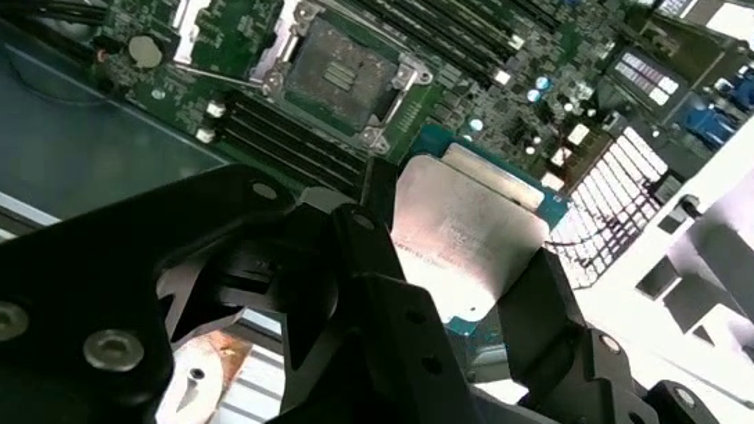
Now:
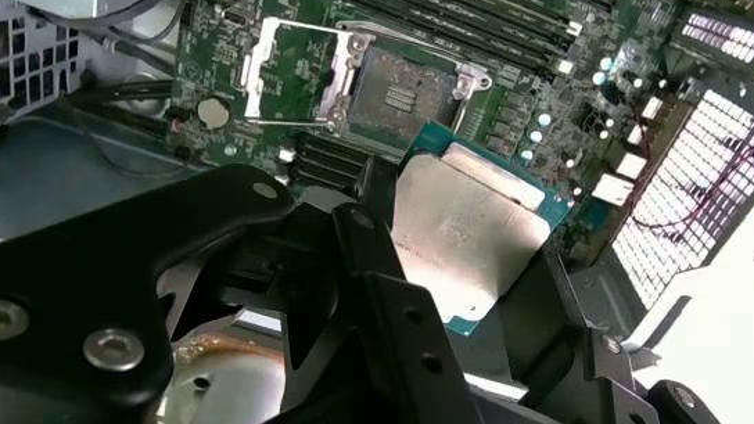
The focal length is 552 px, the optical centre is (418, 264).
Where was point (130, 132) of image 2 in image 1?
[53, 53]
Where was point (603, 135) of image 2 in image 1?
[529, 150]
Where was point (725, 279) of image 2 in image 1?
[605, 302]
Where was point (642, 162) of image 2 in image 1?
[560, 183]
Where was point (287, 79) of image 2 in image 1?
[229, 33]
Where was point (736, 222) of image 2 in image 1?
[622, 250]
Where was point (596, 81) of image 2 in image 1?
[531, 97]
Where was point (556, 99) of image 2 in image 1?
[491, 107]
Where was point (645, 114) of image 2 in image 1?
[570, 138]
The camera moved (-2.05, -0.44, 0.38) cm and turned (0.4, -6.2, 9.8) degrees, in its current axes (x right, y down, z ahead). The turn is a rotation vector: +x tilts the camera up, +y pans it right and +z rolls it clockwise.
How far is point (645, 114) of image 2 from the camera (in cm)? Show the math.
Match in image 1: (570, 138)
Lens distortion: small
Corrected for the turn = (570, 138) rotated by (-0.4, 6.2, -9.8) degrees = (611, 108)
Parallax in x = 611 - 645 = -34 px
Pixels from centre = 611 - 418 = 193 px
Depth = (focal length * move right - pixels from centre * move ahead) / parallax = (552 * (-2.05) - 193 * 0.38) / (-34) = (-1131.6 - 73.34) / (-34) = -1204.94 / (-34) = 35.4 cm
